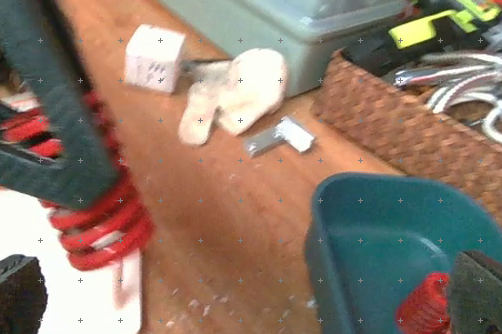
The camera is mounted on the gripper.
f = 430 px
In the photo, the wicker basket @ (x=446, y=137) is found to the right of the gripper.
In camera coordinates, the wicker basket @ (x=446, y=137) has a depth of 430 mm.
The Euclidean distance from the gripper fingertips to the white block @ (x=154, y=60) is 406 mm.
